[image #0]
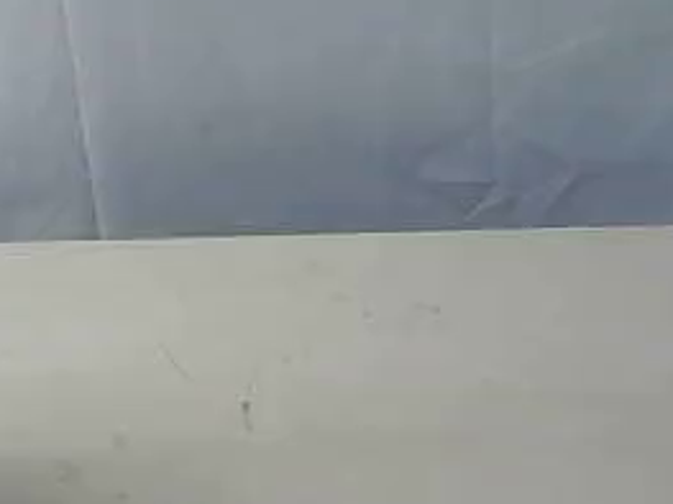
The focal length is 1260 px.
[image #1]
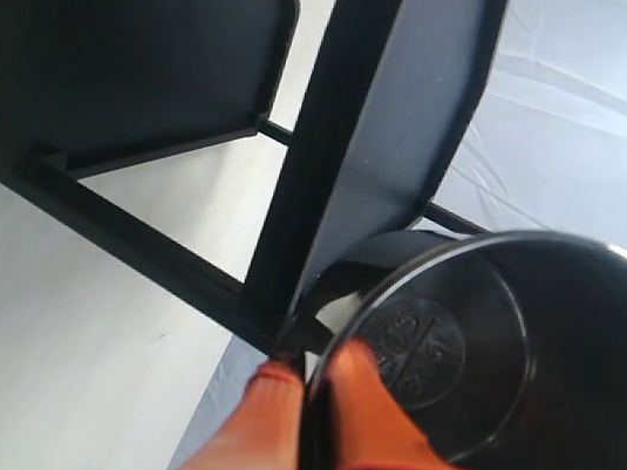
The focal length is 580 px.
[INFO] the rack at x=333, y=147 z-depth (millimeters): 205
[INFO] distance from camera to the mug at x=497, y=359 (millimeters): 161
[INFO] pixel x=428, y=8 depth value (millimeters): 227
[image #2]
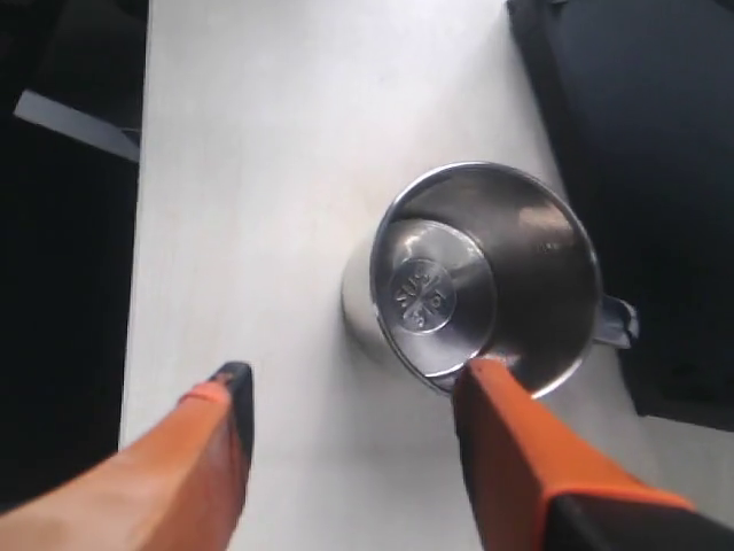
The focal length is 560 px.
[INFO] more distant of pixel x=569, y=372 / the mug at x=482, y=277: mug at x=482, y=277
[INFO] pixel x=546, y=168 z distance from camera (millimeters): 288
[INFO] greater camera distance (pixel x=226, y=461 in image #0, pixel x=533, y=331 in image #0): pixel x=533, y=331 in image #0
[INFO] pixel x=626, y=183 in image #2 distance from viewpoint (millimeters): 283
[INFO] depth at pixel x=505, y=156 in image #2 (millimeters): 285
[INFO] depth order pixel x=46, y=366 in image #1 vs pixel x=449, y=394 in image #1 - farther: pixel x=46, y=366 in image #1
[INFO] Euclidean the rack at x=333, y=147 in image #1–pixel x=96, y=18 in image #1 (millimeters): 165
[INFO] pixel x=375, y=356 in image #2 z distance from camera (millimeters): 247
